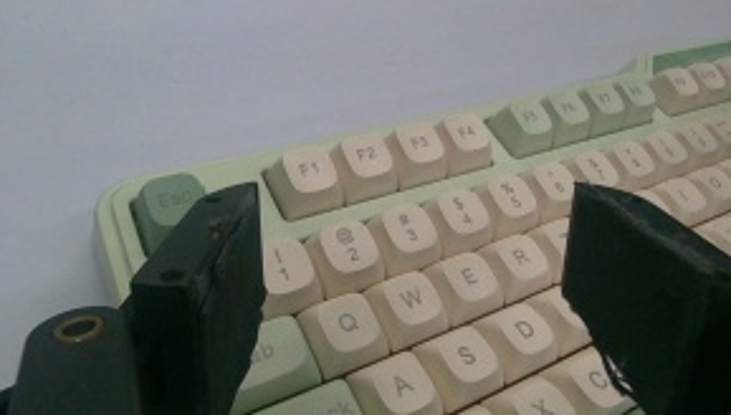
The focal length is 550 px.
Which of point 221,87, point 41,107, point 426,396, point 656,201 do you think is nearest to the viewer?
point 426,396

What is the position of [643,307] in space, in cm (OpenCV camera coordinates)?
(4.0, 1.4, 7.9)

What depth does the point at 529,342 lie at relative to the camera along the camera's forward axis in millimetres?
137

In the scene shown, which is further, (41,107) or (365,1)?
(365,1)

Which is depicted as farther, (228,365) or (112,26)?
(112,26)

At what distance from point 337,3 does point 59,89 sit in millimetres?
150

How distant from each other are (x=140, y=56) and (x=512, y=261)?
18.1 cm

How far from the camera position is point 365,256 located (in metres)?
0.141

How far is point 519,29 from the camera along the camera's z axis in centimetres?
31.7

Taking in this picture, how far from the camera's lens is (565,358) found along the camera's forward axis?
0.469ft

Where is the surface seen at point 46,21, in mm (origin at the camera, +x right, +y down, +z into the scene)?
(-143, -83, 242)

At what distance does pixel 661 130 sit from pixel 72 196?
0.220m

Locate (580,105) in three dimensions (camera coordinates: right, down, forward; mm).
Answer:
(78, -37, 201)

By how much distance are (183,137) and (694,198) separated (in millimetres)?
184

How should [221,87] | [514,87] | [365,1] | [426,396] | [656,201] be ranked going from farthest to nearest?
[365,1] > [514,87] > [221,87] > [656,201] > [426,396]

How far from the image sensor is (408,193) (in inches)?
6.56

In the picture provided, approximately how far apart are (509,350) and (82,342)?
10.1 cm

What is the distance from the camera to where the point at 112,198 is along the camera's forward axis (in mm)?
144

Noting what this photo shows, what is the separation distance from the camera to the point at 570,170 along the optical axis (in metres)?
0.183

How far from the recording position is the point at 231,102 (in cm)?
22.7

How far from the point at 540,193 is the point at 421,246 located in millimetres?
48

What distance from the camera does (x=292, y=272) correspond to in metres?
0.133
